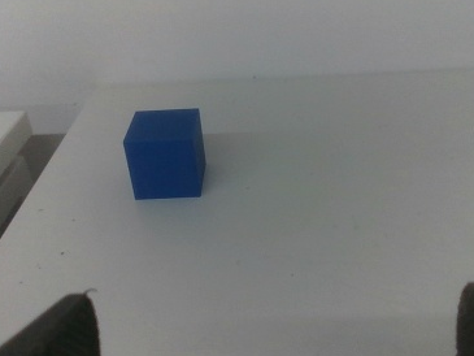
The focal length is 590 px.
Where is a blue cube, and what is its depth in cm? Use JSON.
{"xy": [164, 137], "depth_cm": 40.9}
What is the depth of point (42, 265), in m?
0.38
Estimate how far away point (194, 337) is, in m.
0.32
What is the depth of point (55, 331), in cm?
9.8
